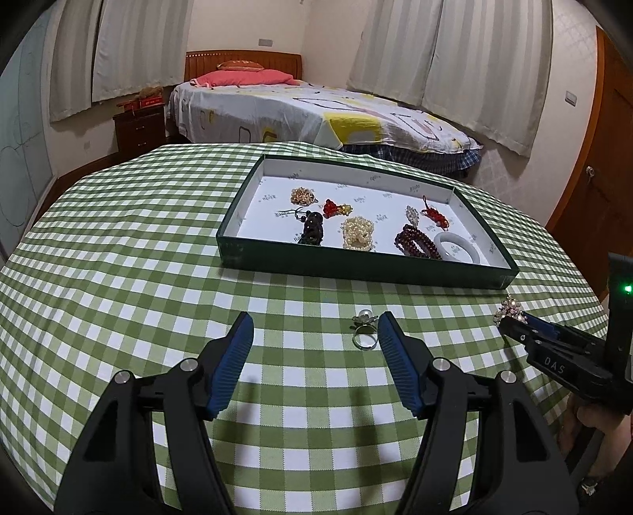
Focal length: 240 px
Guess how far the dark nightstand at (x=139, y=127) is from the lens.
137.4cm
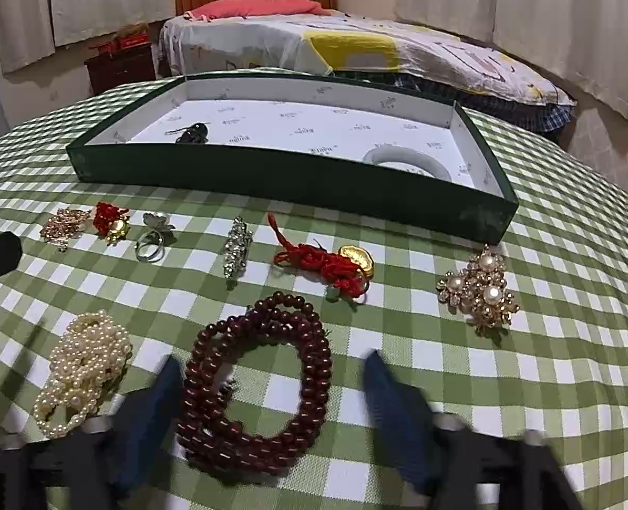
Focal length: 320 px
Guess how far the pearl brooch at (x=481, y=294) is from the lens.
14.0cm
